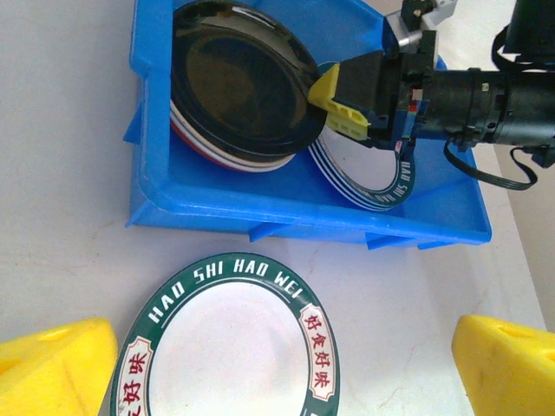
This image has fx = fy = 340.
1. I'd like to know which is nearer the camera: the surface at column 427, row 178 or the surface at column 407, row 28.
The surface at column 407, row 28
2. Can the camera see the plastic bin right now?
Yep
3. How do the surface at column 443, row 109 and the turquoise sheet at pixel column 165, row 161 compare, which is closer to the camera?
Not in the image
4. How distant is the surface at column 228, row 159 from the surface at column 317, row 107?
Roughly 0.102 metres
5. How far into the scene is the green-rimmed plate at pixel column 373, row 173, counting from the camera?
Roughly 0.391 metres
